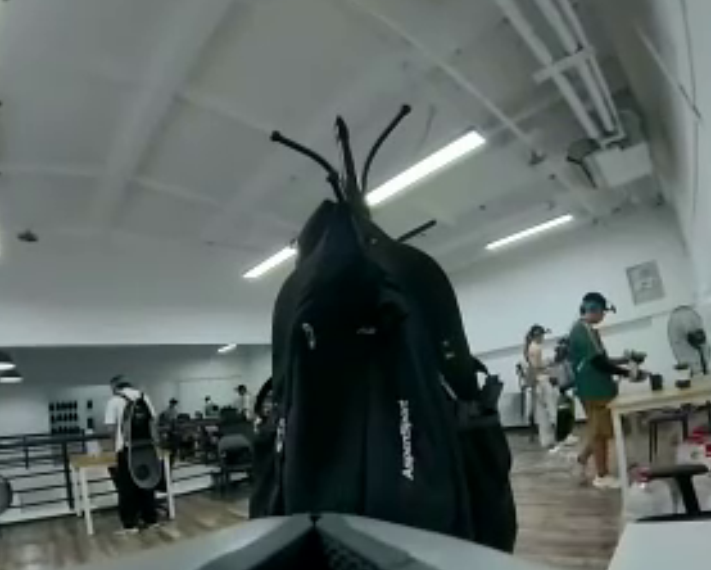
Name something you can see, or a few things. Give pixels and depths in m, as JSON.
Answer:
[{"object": "backpack", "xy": [388, 409], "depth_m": 0.477}]

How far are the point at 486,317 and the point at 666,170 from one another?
10.388 feet

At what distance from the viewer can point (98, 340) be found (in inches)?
169.40

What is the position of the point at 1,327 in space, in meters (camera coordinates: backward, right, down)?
(-3.657, -4.327, 0.392)

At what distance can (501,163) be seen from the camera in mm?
4253

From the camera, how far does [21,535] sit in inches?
101.85

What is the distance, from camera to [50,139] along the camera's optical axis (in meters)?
2.999

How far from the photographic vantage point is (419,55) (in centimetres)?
297.3

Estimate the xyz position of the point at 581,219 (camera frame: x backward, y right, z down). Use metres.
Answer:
(-5.242, 3.236, -0.994)

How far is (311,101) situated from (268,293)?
3.101m

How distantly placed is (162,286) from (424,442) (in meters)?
5.243

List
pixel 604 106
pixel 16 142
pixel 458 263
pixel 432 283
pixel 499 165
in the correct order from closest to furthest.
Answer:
pixel 432 283
pixel 604 106
pixel 16 142
pixel 499 165
pixel 458 263

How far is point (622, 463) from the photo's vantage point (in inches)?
90.46

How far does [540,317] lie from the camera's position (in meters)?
5.511

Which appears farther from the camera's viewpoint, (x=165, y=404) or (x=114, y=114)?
(x=165, y=404)

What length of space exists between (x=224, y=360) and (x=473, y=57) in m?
4.817

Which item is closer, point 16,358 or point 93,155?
point 93,155

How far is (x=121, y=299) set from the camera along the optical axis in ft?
15.070
